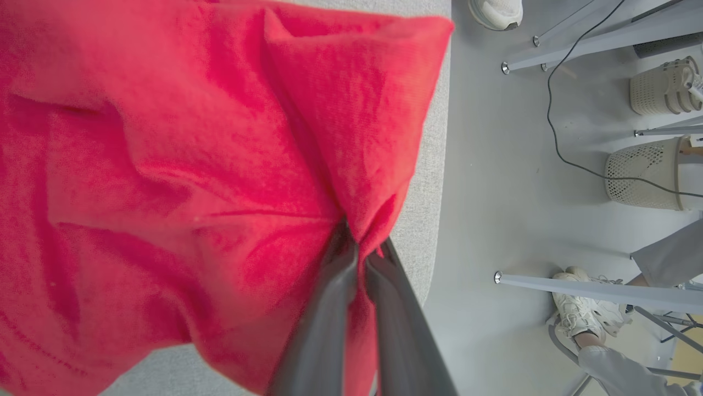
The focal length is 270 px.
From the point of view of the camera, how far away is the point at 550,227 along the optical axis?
101.9 cm

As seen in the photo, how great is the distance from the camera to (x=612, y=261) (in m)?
1.23

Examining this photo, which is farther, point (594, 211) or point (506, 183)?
point (594, 211)

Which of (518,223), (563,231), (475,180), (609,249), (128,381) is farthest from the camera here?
(609,249)

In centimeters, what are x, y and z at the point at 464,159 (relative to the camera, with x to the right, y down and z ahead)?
(34.2, -11.1, 81.1)

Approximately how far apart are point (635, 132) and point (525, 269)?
102.1 cm

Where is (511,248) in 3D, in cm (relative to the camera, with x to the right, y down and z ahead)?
(55.6, 18.0, 92.9)

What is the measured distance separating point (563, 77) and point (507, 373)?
1.14 meters

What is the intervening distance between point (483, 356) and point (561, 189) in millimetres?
696

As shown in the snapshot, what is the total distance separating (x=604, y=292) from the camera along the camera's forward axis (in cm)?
61.6

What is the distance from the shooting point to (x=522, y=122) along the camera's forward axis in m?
0.92

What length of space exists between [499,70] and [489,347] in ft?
3.05

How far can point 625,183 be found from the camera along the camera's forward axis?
3.619ft

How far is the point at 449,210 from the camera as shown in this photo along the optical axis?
2.549 ft

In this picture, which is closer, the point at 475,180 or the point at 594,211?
the point at 475,180

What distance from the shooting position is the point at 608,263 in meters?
1.22

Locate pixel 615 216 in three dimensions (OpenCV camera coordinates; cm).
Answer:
(125.3, 9.6, 123.2)

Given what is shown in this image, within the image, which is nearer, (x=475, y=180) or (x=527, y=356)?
(x=475, y=180)

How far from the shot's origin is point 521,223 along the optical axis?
3.080 ft

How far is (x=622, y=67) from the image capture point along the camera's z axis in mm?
1203

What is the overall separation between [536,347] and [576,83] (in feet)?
3.47

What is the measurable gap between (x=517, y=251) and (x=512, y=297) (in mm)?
168

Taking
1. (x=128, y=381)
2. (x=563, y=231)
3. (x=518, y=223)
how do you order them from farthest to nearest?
(x=563, y=231)
(x=518, y=223)
(x=128, y=381)
